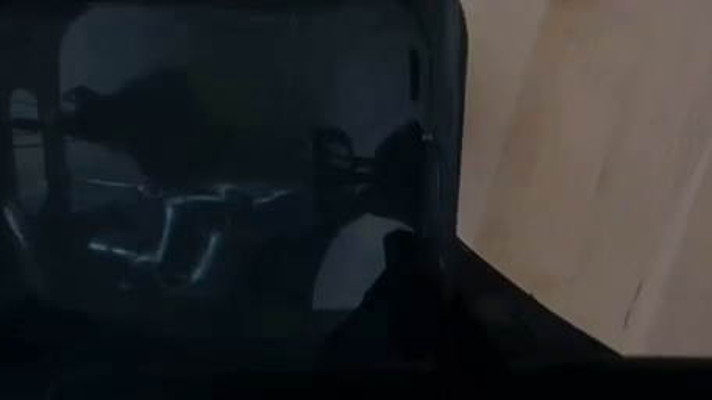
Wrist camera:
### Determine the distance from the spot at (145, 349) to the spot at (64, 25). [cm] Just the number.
15.4

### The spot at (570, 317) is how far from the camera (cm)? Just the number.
24.8

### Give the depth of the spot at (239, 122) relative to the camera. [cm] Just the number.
23.0

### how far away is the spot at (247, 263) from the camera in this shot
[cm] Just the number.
24.5

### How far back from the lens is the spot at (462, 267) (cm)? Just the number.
8.6

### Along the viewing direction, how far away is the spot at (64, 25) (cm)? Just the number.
22.6

